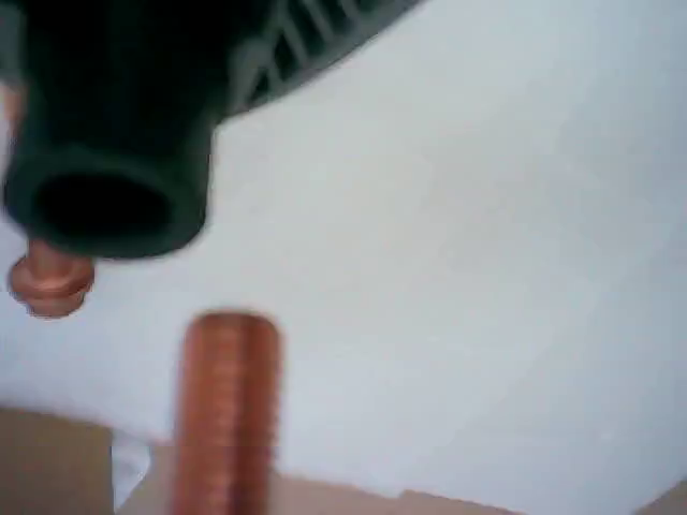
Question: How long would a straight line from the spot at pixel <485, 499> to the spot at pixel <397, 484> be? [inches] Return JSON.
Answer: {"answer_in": 1.3}

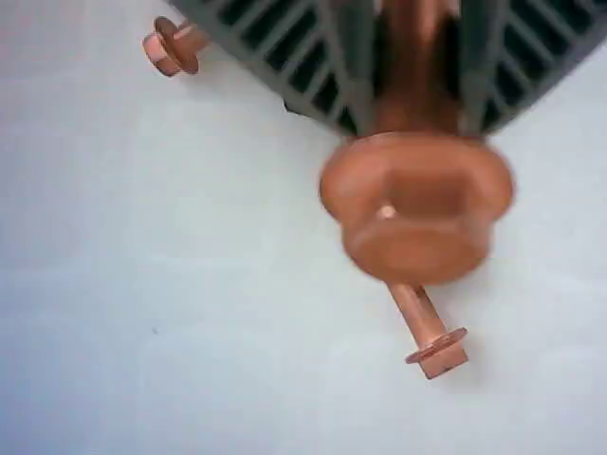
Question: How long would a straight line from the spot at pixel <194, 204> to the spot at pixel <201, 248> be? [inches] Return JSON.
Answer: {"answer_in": 1.1}

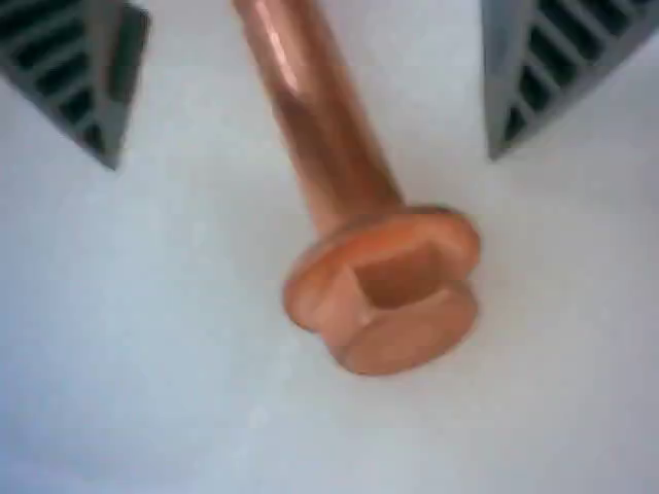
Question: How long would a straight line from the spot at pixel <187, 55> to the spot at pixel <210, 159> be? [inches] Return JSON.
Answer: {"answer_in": 0.8}

